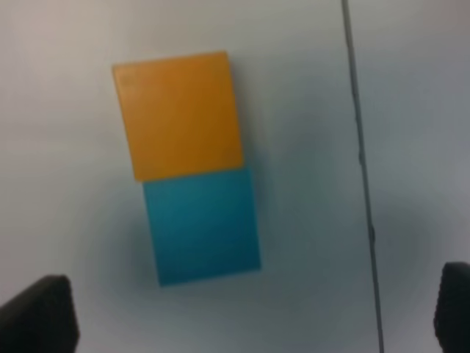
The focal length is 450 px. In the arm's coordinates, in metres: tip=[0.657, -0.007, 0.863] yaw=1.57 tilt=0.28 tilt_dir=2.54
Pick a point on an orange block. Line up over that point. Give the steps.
Orange block: pixel (200, 118)
Where the gripper would land: (212, 225)
Gap right in the picture ≈ -0.005 m
Gap up in the picture ≈ 0.043 m
Picture right, in the arm's axes = (cos(yaw), sin(yaw)) = (cos(1.57), sin(1.57)) = (0.001, 1.000)
Picture up, in the arm's axes = (-sin(yaw), cos(yaw)) = (-1.000, 0.001)
Move = gap right × picture right + gap up × picture up = -0.005 × (0.001, 1.000) + 0.043 × (-1.000, 0.001) = (-0.043, -0.005) m
New position = tip + move = (0.657, -0.007) + (-0.043, -0.005) = (0.614, -0.012) m
Length of the move = √((-0.043)² + (-0.005)²) = 0.043 m
Lined up already (within 0.02 m)? 0.043 ≥ 0.02, so no
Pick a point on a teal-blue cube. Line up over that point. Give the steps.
Teal-blue cube: pixel (183, 222)
Where the gripper would land: (212, 225)
Gap right in the picture ≈ -0.012 m
Gap up in the picture ≈ 0.002 m
Picture right, in the arm's axes = (cos(yaw), sin(yaw)) = (cos(1.57), sin(1.57)) = (0.001, 1.000)
Picture up, in the arm's axes = (-sin(yaw), cos(yaw)) = (-1.000, 0.001)
Move = gap right × picture right + gap up × picture up = -0.012 × (0.001, 1.000) + 0.002 × (-1.000, 0.001) = (-0.002, -0.012) m
New position = tip + move = (0.657, -0.007) + (-0.002, -0.012) = (0.655, -0.019) m
Length of the move = √((-0.002)² + (-0.012)²) = 0.012 m
Lined up already (within 0.02 m)? 0.012 < 0.02, so yes
